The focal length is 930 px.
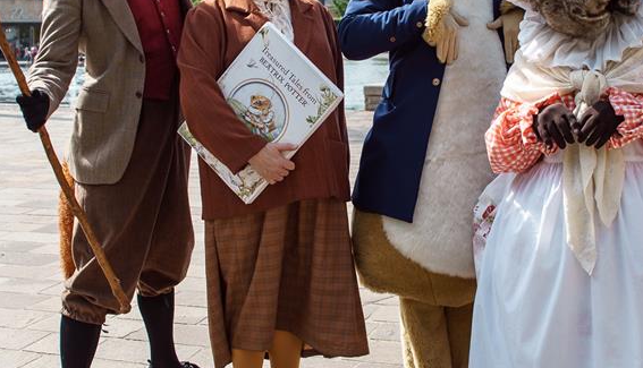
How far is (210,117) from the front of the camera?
304cm

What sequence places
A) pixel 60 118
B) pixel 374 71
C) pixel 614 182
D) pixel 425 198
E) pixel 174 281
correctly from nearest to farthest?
pixel 614 182 < pixel 425 198 < pixel 174 281 < pixel 60 118 < pixel 374 71

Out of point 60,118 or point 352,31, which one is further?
point 60,118

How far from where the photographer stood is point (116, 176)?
322cm

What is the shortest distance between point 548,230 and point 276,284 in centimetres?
101

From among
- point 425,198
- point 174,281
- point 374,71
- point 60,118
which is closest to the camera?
point 425,198

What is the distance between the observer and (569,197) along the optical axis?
101 inches

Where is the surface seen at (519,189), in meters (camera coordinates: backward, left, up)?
(-2.78, -0.60, -0.02)

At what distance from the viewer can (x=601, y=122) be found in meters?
2.50

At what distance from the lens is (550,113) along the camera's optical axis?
8.45 ft

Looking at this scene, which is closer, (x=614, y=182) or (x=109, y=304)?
(x=614, y=182)

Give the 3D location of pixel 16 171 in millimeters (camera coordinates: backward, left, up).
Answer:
(-9686, 3108, 137)

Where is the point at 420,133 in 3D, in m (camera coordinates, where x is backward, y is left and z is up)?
(-3.12, -0.34, 0.17)

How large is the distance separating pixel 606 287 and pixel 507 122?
0.57m

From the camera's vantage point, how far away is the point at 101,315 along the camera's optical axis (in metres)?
3.35

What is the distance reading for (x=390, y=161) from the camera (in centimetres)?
314

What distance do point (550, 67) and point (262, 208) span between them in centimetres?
107

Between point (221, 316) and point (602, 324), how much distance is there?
1322mm

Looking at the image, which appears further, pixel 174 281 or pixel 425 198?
pixel 174 281

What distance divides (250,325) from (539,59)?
1.31m

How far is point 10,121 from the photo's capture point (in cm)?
1521

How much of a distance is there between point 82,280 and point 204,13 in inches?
40.1

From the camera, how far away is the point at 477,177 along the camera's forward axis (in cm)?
308
